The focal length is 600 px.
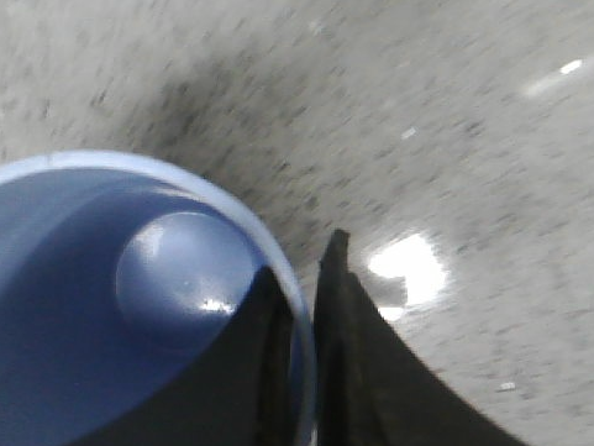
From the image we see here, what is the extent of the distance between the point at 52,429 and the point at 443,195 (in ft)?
0.503

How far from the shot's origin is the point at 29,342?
14.2cm

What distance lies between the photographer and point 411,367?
0.269ft

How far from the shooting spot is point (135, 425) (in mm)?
66

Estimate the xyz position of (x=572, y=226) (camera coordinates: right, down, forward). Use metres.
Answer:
(0.105, 0.001, 0.231)

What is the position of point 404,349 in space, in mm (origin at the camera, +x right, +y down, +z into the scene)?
(15, 18, 88)

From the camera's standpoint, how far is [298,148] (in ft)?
0.755

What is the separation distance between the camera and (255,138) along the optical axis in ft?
0.755

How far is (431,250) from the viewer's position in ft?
0.758

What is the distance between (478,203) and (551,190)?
0.028m

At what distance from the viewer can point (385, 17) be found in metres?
0.228

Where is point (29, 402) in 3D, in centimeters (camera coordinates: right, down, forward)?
(-5.8, 3.8, 13.6)

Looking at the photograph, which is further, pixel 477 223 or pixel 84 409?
pixel 477 223

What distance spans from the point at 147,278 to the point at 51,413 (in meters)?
0.055

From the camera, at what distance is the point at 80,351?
15.8 cm

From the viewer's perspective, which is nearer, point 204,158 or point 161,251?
point 161,251

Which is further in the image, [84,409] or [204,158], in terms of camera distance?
[204,158]

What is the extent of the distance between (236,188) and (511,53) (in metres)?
0.118

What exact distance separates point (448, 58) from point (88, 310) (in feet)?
0.513

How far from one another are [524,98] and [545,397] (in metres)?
0.113

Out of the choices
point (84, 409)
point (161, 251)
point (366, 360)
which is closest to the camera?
point (366, 360)

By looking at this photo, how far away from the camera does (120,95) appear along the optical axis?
0.229 m

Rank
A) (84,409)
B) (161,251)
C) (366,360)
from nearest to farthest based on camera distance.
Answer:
(366,360)
(84,409)
(161,251)
